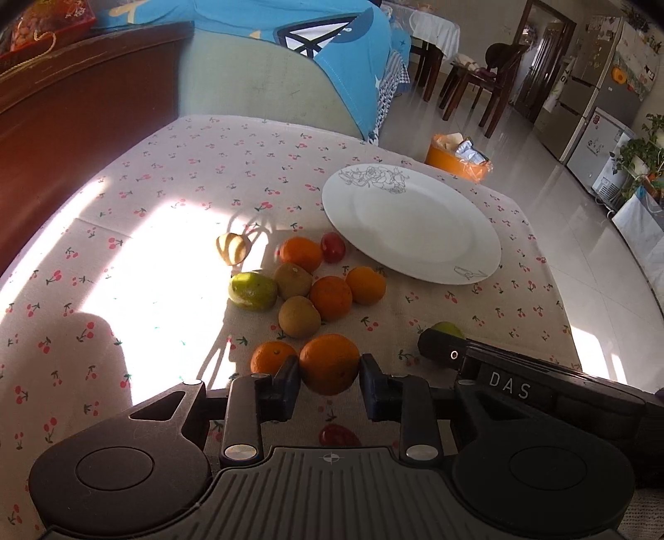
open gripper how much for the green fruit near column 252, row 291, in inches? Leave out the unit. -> 1.4
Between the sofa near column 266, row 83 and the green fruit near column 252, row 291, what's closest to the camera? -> green fruit
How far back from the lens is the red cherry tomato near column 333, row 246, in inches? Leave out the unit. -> 10.1
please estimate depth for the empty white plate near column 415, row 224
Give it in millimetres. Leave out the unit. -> 318
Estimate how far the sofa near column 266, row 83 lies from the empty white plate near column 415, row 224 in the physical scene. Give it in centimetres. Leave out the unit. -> 30.1
